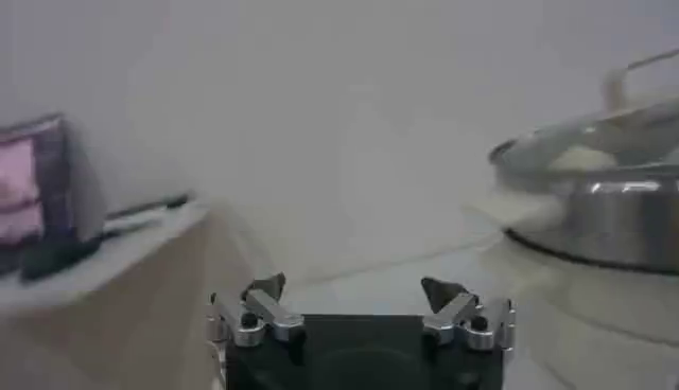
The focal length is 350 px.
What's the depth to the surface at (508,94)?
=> 62 centimeters.
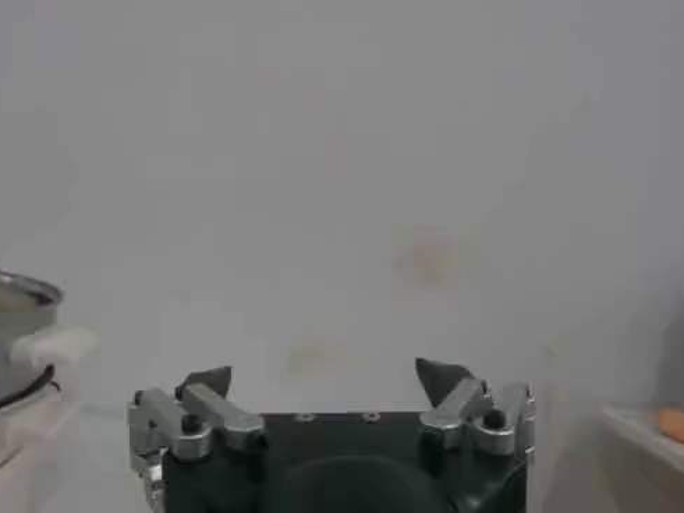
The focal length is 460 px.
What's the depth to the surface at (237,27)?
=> 66 centimeters.
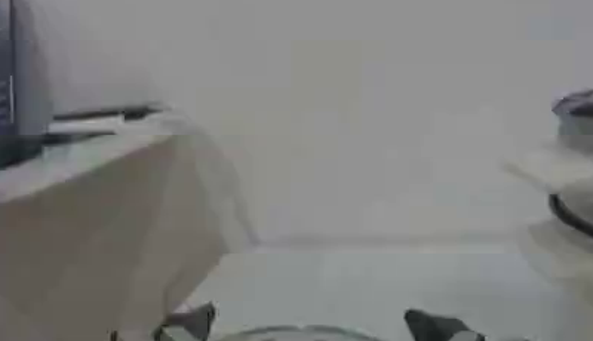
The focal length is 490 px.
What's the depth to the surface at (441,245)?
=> 70 centimeters.
